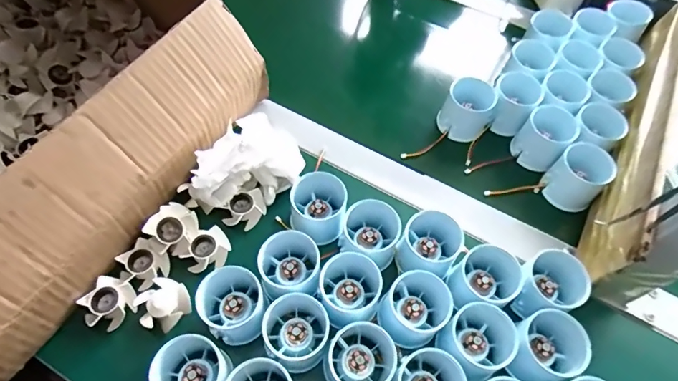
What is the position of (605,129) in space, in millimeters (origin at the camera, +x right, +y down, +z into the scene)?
(294, -67, 489)

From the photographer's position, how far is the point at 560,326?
385mm

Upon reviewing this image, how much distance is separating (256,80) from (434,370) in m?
0.338

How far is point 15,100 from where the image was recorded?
461 mm

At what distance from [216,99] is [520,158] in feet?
1.111

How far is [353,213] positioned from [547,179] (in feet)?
0.740

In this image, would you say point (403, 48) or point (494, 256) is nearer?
point (494, 256)

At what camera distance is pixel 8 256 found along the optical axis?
1.067ft

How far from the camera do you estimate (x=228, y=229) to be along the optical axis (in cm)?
43.5

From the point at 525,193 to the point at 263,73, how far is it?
0.318m

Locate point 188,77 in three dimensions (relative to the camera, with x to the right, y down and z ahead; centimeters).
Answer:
(-14.2, -10.7, 42.0)

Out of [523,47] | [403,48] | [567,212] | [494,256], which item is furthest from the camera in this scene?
[403,48]

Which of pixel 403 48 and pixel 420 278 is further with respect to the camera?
pixel 403 48

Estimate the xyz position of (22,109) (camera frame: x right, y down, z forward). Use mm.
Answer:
(-328, -84, 460)

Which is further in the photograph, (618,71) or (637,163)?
(618,71)

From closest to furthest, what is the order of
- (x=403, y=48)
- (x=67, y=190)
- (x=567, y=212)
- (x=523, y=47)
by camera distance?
(x=67, y=190), (x=567, y=212), (x=523, y=47), (x=403, y=48)

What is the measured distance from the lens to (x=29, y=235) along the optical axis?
337mm

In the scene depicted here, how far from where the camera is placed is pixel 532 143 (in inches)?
19.41

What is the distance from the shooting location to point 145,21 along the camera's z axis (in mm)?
524

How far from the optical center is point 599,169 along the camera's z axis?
1.521 feet

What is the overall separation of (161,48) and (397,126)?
719mm

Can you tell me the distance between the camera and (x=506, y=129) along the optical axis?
0.521 metres

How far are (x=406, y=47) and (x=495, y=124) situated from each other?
434mm
